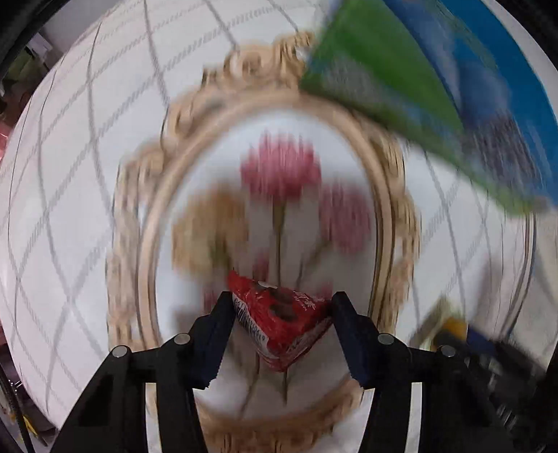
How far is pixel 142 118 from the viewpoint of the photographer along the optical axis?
91 millimetres

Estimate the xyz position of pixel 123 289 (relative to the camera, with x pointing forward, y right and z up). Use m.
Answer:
(0.090, -0.079, -0.031)

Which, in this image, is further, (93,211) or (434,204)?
(434,204)

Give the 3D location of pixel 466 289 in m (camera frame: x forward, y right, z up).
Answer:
(0.123, 0.147, -0.047)

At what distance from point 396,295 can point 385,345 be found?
0.056 m

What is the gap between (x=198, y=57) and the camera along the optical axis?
9.6cm

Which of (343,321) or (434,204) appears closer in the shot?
(343,321)

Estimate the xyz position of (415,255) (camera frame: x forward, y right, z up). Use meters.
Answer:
(0.116, 0.083, -0.017)

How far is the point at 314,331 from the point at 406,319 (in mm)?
66

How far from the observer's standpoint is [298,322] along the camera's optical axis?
3.43 inches

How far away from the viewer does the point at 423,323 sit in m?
0.115

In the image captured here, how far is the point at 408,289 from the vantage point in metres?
0.114

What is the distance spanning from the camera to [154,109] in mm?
92

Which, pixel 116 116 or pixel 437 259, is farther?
pixel 437 259

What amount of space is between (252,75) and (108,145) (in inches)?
3.50

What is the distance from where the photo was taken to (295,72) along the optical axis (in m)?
0.112

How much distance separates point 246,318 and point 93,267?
8.6cm

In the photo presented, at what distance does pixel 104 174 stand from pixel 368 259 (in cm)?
14.8

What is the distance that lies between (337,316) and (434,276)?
0.261ft

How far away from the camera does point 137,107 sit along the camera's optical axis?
91 mm

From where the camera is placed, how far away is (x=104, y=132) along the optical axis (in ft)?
0.284
